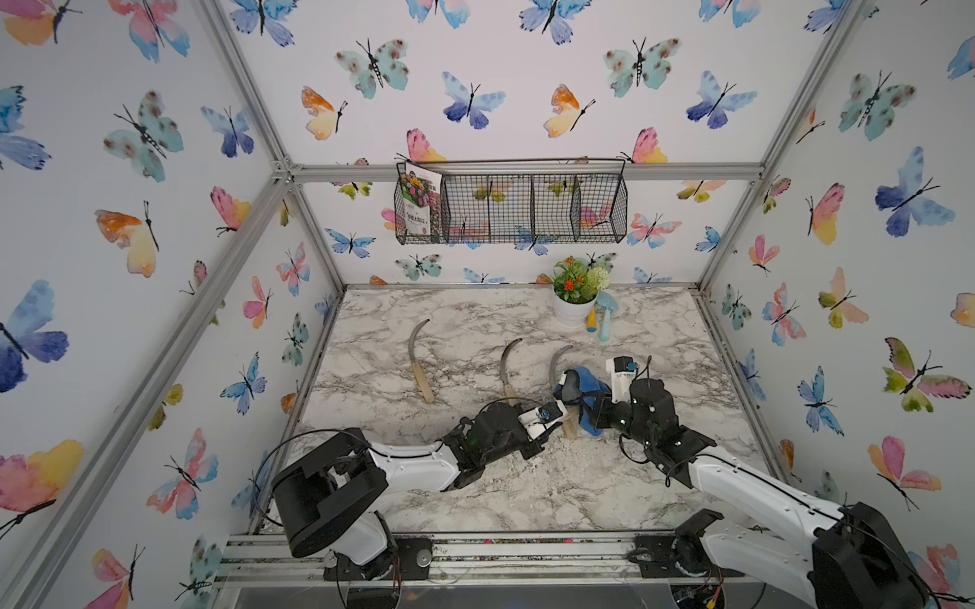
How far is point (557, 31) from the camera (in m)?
0.756
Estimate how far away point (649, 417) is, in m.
0.649
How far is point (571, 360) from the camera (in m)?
1.049
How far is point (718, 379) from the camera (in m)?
1.013
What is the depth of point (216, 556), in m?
0.742
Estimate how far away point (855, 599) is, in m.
0.398
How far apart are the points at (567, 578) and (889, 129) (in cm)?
99.3
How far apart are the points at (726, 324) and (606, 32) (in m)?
0.846
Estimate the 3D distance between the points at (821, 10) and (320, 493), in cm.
117.7
